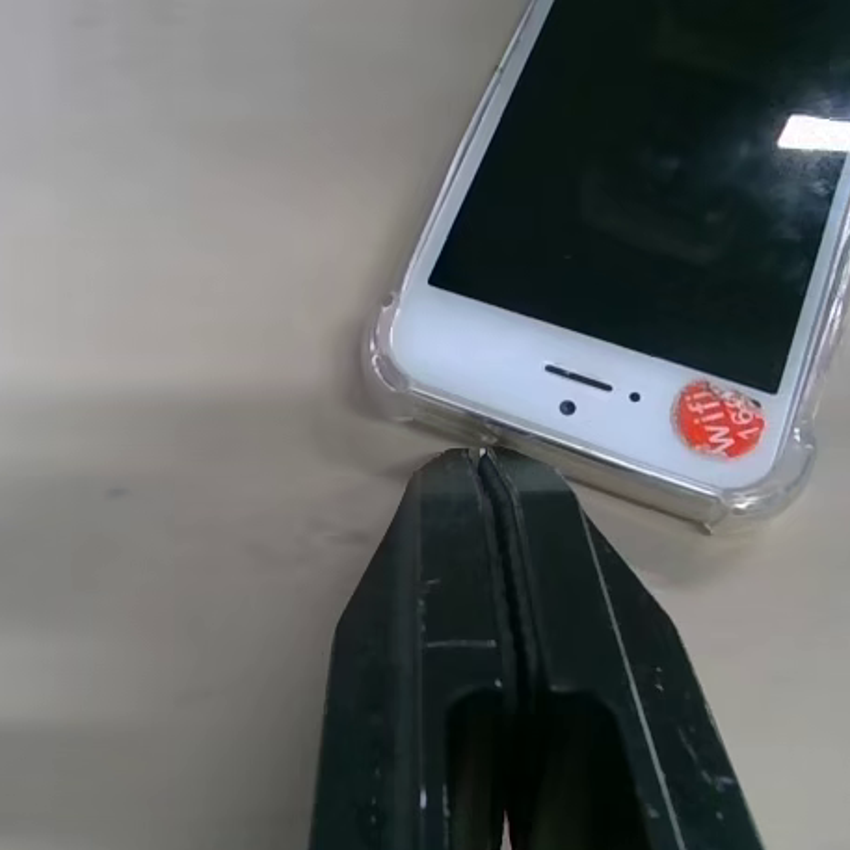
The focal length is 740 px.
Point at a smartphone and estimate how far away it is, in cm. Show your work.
Pixel: (618, 298)
Edge pixels: (457, 160), (847, 272)
Span in the image = √((847 − 457)² + (272 − 160)²) = 406 px
True span ≈ 6.0 cm
Depth = focal length × true span ÷ span in the image = 740 × 6.0 ÷ 406 = 10.9 cm
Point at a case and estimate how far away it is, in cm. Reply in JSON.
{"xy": [717, 510], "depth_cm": 9.6}
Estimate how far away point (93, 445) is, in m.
0.107
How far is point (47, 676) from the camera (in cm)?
9.4
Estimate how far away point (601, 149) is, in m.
0.112
